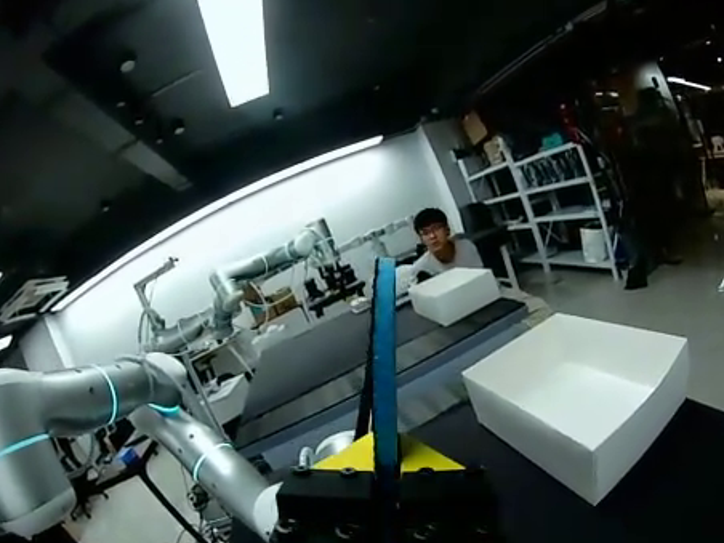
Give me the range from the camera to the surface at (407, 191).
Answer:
190.8 inches
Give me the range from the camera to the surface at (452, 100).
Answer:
175.5 inches
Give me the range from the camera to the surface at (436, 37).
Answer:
128.8 inches
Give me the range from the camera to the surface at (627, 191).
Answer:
96.5 inches
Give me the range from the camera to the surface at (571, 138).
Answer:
101.5 inches
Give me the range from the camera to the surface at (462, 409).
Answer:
30.0 inches
